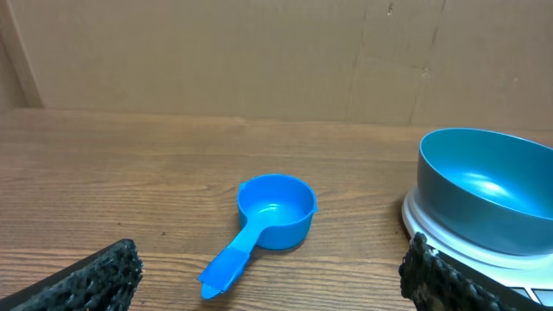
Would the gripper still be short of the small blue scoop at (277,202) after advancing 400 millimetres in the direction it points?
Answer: No
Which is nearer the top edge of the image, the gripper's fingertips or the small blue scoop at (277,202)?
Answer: The small blue scoop at (277,202)
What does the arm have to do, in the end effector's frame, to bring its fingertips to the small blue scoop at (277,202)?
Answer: 1 millimetre right, 135 millimetres down, 220 millimetres forward
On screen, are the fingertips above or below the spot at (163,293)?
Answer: Above
